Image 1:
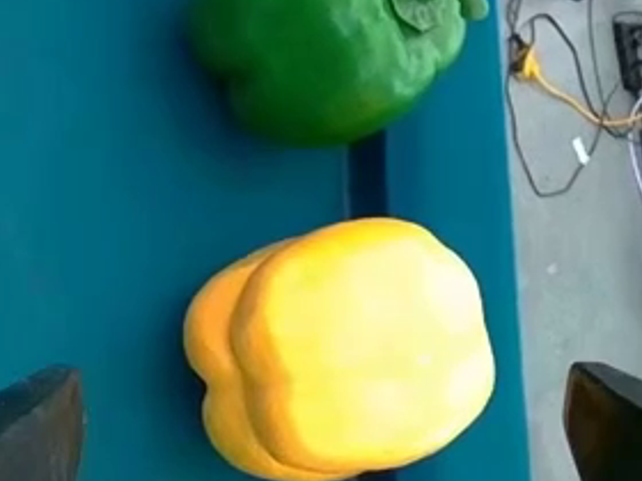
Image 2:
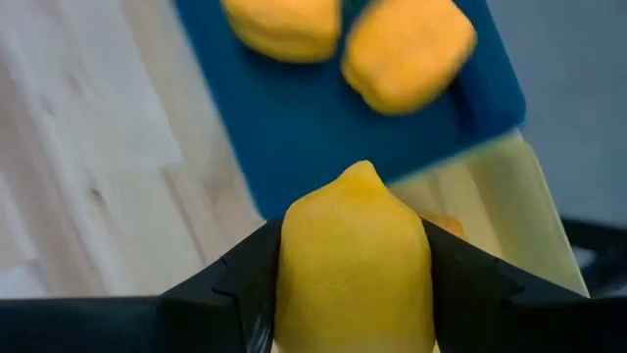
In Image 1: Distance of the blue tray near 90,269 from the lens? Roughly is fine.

Around 213 mm.

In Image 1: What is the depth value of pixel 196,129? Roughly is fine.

Estimated at 250 mm.

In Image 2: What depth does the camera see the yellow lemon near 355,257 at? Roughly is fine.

About 77 mm from the camera.

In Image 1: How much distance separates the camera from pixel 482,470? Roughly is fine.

I'd estimate 234 mm.

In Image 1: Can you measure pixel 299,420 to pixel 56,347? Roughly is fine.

Approximately 73 mm.

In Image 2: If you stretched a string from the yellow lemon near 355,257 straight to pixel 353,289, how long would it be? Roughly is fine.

roughly 8 mm

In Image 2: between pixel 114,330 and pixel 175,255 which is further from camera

Pixel 175,255 is further.

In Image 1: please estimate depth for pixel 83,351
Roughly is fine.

Around 207 mm.

